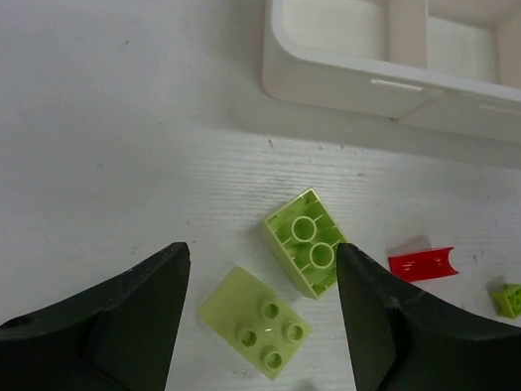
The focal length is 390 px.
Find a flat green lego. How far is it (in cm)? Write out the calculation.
Location: (255, 320)
Edge pixels: (216, 287), (294, 355)
Span in pixels = sqrt((294 - 216)^2 + (355 - 287)^2) = 103 px
Real span: about 5.1 cm
Depth = focal length * real span / span in pixels = 390 * 5.1 / 103 = 19.3 cm
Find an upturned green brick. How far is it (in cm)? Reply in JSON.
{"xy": [306, 240], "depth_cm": 19.2}
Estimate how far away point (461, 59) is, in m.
0.260
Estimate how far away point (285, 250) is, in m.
0.188
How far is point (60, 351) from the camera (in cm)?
6.2
